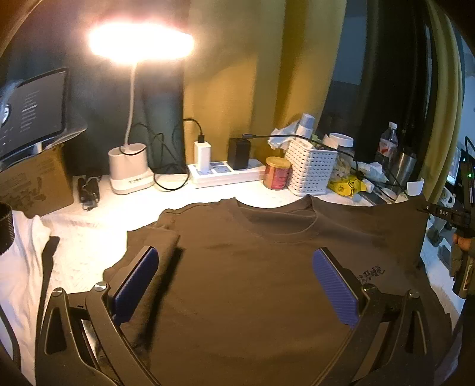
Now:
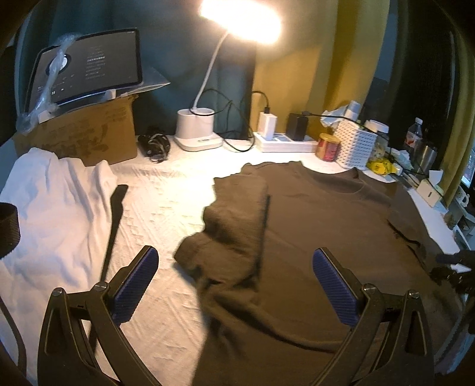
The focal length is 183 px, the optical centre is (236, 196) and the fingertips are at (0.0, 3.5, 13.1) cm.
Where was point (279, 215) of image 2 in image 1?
[188, 275]
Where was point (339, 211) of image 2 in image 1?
[275, 261]
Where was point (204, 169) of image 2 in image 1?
[125, 217]
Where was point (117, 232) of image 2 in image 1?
[48, 285]
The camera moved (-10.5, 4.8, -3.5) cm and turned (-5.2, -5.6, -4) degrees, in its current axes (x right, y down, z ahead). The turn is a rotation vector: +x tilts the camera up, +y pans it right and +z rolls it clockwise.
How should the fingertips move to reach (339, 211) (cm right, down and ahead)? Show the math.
Match in image 1: (275, 261)
Lens distortion: too large to triangulate
Estimated depth ≈ 27.2 cm
Right of the camera ≈ 17.5 cm
Down from the camera ≈ 2.6 cm
Offset = (right, down, depth) - fingertips = (17.5, 2.6, 27.2) - (0.0, 3.5, 13.1) = (17.5, -0.9, 14.1) cm
Between the fingers? no
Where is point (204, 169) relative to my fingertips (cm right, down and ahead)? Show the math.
Match in image 1: (125, 217)
Lens distortion: too large to triangulate
Estimated depth ≈ 32.4 cm
Right of the camera = (x - centre x) · depth / focal length = (204 - 236) · 32.4 / 183 = -5.7 cm
Down from the camera = (y - centre y) · depth / focal length = (169 - 196) · 32.4 / 183 = -4.8 cm
Offset = (right, down, depth) - fingertips = (-5.7, -4.8, 32.4) - (0.0, 3.5, 13.1) = (-5.7, -8.3, 19.3) cm
Between the fingers? no
